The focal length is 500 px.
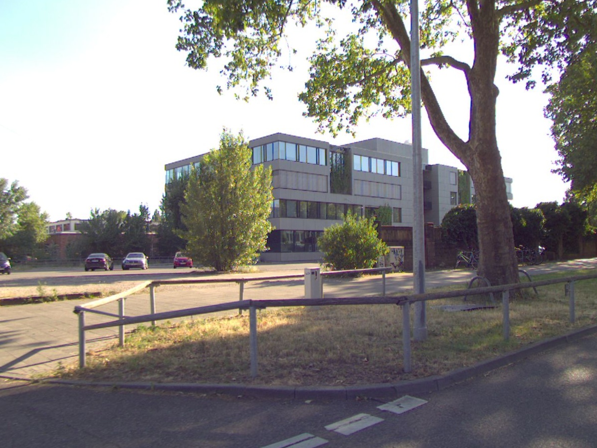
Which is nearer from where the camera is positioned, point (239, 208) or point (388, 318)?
point (388, 318)

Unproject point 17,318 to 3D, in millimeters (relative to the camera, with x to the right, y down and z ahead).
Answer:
(-6055, 1947, 10365)

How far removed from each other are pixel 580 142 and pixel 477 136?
2098 centimetres

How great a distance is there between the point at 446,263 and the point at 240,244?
13.9 metres

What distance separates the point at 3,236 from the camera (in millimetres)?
51680

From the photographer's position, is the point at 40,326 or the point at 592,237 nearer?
the point at 40,326

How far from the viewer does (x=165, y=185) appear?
73479mm

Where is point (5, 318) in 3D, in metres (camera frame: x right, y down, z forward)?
(-6.24, 1.95, 10.26)

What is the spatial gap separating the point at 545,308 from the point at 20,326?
10.3 meters

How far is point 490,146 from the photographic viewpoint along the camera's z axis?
39.4 ft

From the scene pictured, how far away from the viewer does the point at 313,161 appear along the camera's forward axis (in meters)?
70.5

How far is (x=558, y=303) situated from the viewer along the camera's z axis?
10.7m

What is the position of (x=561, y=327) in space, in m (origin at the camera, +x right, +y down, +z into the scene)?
(4.08, 1.55, 7.96)

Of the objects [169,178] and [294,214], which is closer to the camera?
[294,214]

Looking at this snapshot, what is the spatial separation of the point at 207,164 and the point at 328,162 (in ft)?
130

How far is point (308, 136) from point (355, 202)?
13.3 m

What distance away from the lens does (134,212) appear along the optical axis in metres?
65.7

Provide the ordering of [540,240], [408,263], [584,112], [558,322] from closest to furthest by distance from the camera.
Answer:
[558,322] → [408,263] → [584,112] → [540,240]

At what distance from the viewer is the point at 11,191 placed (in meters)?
53.7

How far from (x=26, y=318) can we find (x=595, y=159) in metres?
26.4

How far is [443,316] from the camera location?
30.1 feet

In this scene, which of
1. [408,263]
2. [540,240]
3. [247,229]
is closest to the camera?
[408,263]

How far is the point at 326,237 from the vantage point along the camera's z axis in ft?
72.2
